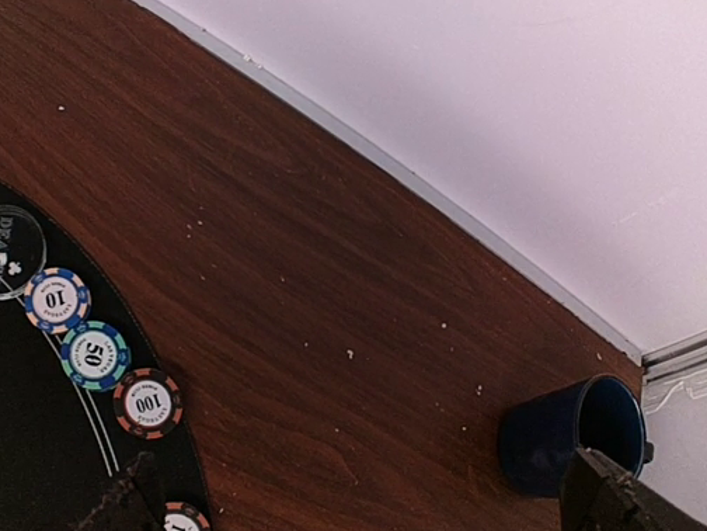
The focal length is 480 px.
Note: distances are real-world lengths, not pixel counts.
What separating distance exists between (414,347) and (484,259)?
0.119 meters

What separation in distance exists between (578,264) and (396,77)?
0.252m

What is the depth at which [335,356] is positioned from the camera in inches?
12.60

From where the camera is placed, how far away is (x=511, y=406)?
0.366 metres

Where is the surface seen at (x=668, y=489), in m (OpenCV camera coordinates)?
(0.326, 0.240, 0.386)

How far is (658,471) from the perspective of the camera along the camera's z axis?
0.410 metres

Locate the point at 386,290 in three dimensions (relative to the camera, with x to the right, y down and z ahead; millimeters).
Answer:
(25, 18, 359)

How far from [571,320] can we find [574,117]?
210mm

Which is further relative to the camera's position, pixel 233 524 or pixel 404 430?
pixel 404 430

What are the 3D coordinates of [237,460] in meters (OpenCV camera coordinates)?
(-0.069, 0.117, 0.264)

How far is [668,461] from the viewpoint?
0.409m

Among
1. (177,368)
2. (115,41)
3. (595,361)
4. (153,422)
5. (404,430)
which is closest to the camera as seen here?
(153,422)

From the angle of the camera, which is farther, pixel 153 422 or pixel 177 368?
pixel 177 368

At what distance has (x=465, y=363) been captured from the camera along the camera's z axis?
0.363 metres

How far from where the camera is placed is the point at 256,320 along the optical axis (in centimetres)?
30.5

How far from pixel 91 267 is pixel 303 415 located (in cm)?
16.3

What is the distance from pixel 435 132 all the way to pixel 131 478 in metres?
0.359

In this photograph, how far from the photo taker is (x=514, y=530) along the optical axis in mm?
319

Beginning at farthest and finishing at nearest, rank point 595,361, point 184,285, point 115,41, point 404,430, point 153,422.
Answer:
1. point 595,361
2. point 115,41
3. point 404,430
4. point 184,285
5. point 153,422

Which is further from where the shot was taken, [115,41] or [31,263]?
[115,41]

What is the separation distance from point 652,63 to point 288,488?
369mm

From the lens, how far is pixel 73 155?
0.948 ft

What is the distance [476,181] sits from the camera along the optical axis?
16.16 inches
